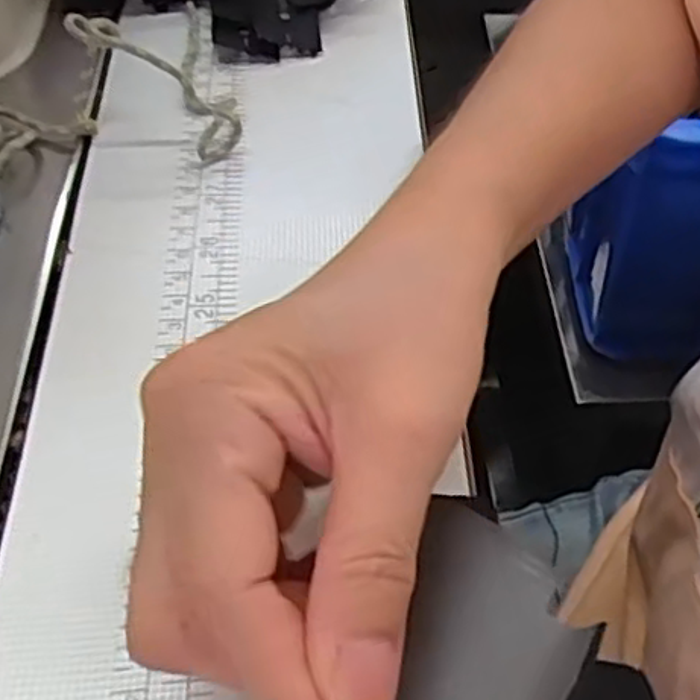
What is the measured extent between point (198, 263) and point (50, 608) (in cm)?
11.5

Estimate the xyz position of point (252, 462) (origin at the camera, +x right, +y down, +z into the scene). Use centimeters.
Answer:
(-1.7, 2.1, 16.9)

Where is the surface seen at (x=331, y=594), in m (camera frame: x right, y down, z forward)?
(-0.003, 0.044, 0.165)

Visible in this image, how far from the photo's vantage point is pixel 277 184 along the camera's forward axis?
0.319 m

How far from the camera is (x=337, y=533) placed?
16.9 cm

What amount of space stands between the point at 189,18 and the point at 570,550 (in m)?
0.295

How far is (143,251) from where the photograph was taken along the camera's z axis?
0.984 ft

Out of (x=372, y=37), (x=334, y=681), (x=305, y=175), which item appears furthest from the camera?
(x=372, y=37)

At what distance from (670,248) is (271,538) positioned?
407 mm

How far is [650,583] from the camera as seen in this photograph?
304 mm

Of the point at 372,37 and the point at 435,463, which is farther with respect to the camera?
the point at 372,37

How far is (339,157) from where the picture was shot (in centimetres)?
33.0

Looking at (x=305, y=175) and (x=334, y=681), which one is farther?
(x=305, y=175)

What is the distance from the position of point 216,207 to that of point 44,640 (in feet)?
0.488

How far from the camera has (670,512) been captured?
0.300 m

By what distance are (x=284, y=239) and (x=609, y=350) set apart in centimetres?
34.5

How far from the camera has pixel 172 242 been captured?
302 millimetres

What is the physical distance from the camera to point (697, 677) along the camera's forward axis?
0.250 meters

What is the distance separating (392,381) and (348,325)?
1.6 centimetres

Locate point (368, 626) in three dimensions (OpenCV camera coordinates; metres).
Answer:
(0.004, 0.050, 0.165)

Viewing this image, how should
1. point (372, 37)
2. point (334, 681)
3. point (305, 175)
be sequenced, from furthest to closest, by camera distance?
1. point (372, 37)
2. point (305, 175)
3. point (334, 681)

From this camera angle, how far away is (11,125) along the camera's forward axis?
1.074 feet
